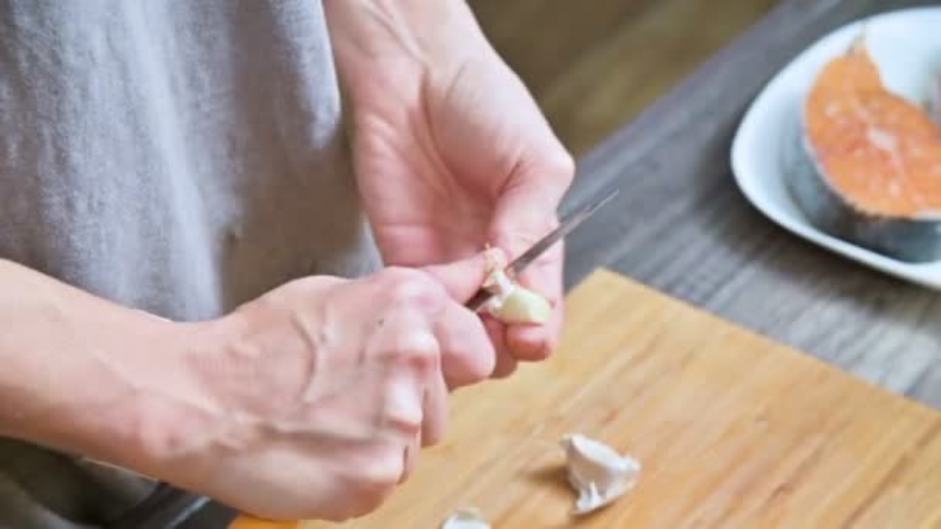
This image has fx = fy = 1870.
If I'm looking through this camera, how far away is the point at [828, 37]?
981 mm
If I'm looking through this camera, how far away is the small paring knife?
739 mm
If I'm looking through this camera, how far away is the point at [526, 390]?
799 mm
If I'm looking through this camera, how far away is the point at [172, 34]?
717 mm
